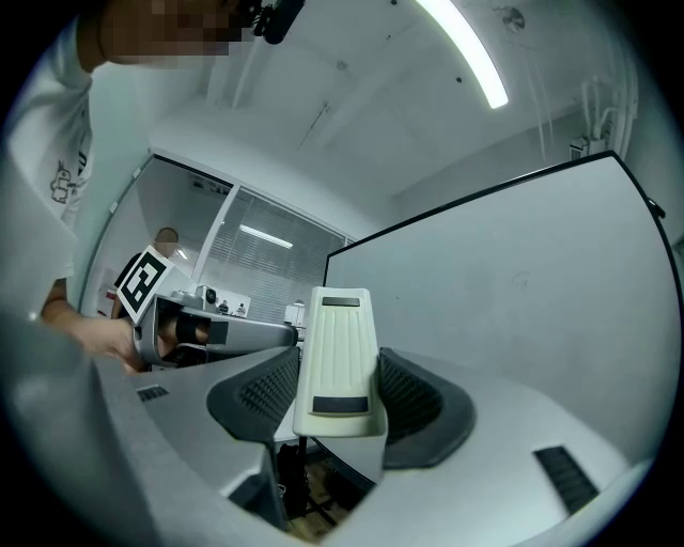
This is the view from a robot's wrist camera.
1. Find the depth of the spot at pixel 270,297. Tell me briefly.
4.2 ft from the camera.
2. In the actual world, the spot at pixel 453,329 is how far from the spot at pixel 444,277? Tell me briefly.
~0.4 ft
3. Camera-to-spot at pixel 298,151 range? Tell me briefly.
Somewhere near 5.6 ft.
